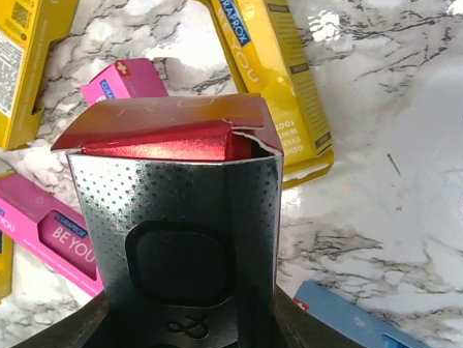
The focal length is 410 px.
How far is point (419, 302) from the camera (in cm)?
23.9
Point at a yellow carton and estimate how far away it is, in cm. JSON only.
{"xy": [31, 17], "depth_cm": 24.8}
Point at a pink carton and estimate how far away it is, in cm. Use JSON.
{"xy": [20, 208], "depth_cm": 32.6}
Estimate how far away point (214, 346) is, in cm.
11.0
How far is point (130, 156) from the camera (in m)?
0.083
